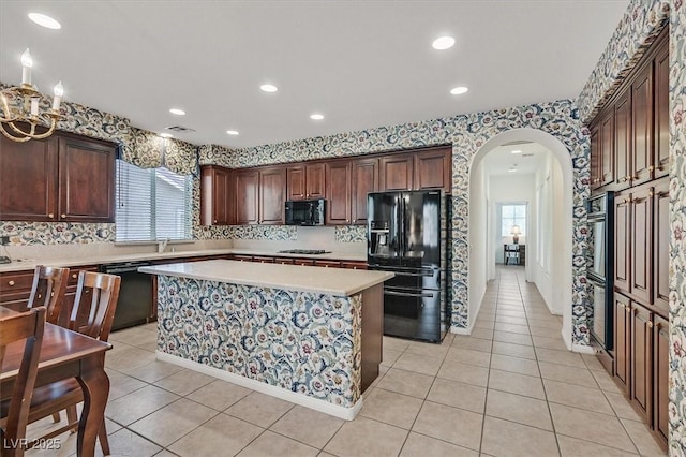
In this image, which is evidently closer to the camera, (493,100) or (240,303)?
(240,303)

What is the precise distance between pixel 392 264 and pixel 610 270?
6.85ft

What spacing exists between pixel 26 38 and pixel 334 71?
232 centimetres

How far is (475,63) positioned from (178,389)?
3.63 m

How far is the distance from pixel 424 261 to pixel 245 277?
2158 millimetres

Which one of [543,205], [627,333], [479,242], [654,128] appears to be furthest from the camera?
[543,205]

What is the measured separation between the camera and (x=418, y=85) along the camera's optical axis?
324cm

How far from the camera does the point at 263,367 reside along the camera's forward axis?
2678 millimetres

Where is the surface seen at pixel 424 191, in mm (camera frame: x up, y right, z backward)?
(434, 962, -3916)

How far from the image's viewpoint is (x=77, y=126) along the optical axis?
3932mm

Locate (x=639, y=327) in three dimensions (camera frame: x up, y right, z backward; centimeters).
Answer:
(-68, 203, -229)

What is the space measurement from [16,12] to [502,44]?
333 centimetres

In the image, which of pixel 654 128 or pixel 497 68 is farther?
pixel 497 68

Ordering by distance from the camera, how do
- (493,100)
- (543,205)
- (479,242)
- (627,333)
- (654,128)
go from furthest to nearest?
(543,205) → (479,242) → (493,100) → (627,333) → (654,128)

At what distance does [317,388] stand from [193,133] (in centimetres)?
421

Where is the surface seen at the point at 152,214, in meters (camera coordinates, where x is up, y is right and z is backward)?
(0.22, -2.94, -5.16)

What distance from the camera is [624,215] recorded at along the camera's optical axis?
8.31 ft

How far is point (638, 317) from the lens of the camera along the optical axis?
2.30 m

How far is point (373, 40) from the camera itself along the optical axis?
246 cm

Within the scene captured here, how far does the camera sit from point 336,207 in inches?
200

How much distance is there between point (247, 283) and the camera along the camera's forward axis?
249 cm

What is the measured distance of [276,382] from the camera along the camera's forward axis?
262 centimetres

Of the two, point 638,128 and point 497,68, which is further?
point 497,68
